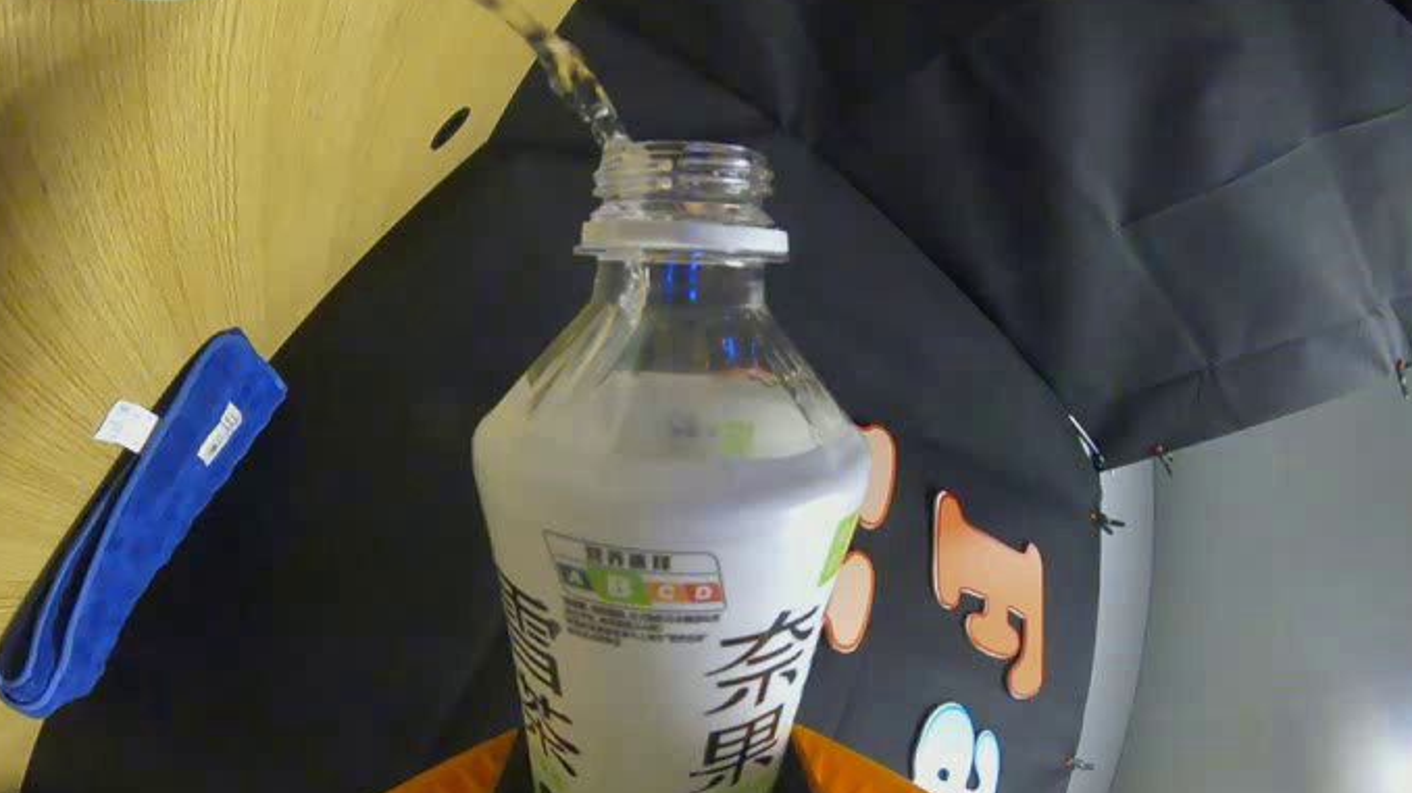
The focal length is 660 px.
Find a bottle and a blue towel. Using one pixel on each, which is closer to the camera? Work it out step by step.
Bottle: pixel (671, 458), depth ≈ 7.6 cm
Blue towel: pixel (115, 531), depth ≈ 29.6 cm
Depths: 7.6 < 29.6
Closer: bottle
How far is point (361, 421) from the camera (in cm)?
51.4
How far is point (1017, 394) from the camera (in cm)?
96.9
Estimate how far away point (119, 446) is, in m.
0.296
